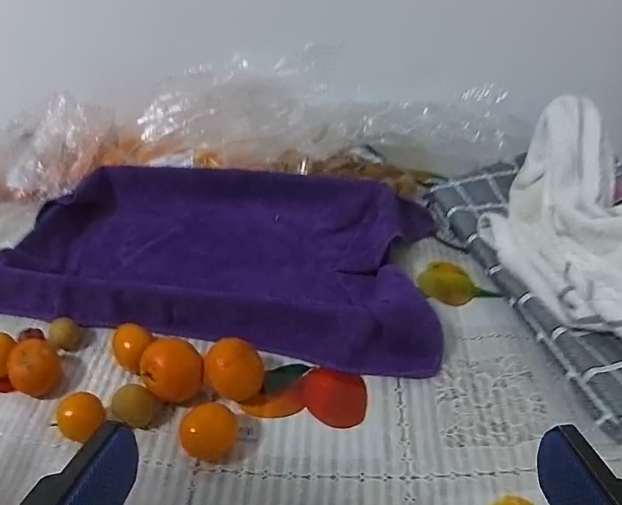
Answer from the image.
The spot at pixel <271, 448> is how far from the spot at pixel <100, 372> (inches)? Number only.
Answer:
5.4
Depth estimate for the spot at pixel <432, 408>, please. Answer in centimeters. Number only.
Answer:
28.5
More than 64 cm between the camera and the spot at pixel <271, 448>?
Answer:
Nope.
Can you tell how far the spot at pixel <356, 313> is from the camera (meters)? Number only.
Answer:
0.309
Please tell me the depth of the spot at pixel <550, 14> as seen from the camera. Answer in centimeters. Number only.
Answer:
48.3
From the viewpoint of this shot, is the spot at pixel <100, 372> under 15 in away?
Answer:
Yep.
